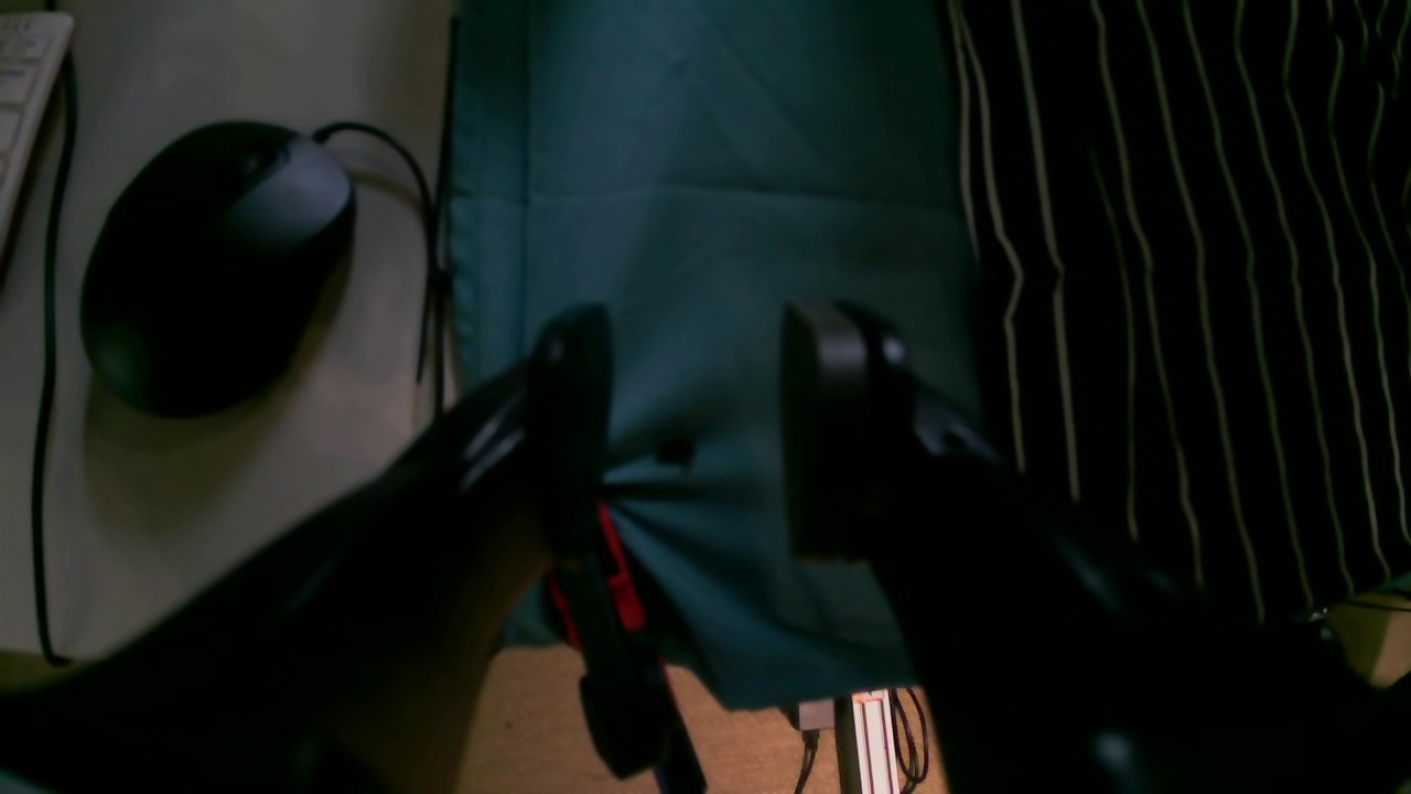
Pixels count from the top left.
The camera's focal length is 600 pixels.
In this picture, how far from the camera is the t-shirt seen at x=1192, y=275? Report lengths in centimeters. 26.9 cm.
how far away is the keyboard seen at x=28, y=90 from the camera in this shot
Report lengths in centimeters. 21.7 cm.
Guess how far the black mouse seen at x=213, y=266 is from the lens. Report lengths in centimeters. 20.0 cm.
